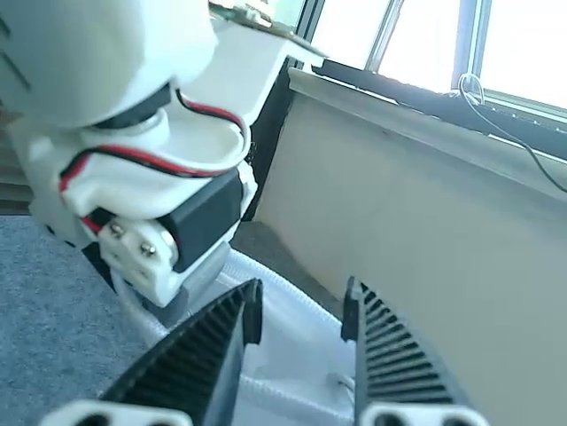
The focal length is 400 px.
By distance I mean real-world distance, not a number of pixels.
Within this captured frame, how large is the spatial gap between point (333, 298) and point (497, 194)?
258mm

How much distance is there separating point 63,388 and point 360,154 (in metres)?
0.41

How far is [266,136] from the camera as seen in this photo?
0.66 meters

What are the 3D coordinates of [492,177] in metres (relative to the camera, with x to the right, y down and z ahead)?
(0.200, -0.036, 0.407)

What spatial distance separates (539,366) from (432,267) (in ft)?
0.45

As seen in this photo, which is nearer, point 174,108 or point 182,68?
point 182,68

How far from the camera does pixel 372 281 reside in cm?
52.2

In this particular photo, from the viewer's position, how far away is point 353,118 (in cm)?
54.6

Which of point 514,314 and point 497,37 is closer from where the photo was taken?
point 514,314

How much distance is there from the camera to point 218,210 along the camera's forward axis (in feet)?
0.42

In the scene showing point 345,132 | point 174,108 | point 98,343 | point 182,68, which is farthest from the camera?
point 345,132

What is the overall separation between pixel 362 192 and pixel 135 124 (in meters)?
0.45

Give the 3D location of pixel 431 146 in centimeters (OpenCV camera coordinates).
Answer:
(15.6, -7.6, 45.6)

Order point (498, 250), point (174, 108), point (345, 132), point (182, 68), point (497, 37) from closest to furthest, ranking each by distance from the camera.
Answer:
1. point (182, 68)
2. point (174, 108)
3. point (498, 250)
4. point (345, 132)
5. point (497, 37)

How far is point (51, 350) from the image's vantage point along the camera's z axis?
1.040ft

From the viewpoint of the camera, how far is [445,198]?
17.64 inches

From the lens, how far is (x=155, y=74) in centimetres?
9.2

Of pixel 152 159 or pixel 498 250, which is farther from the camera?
pixel 498 250

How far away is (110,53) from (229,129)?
0.05m

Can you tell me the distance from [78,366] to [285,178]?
41.7cm

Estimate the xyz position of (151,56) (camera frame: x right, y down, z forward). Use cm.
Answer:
(-3.1, -3.4, 8.8)

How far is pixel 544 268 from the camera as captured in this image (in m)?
0.38

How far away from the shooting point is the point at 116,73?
0.09 m
